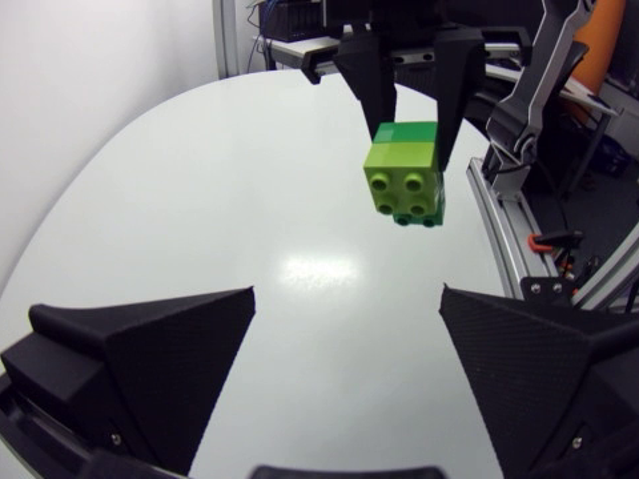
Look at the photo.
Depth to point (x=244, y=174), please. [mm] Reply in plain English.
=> Point (x=244, y=174) is at a depth of 517 mm.
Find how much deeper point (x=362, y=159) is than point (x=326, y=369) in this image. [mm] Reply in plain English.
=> The depth gap between point (x=326, y=369) and the farther point (x=362, y=159) is 241 mm.
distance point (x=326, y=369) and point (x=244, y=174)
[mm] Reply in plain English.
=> The estimated distance from point (x=244, y=174) to point (x=326, y=369) is 358 mm.
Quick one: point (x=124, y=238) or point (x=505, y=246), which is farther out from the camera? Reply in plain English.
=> Of point (x=505, y=246) and point (x=124, y=238), the camera is farther from point (x=124, y=238).
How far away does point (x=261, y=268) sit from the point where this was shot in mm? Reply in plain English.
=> The camera sees point (x=261, y=268) at a depth of 392 mm.
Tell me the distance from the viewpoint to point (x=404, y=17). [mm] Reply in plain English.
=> From the look of it, point (x=404, y=17) is 148 mm from the camera.
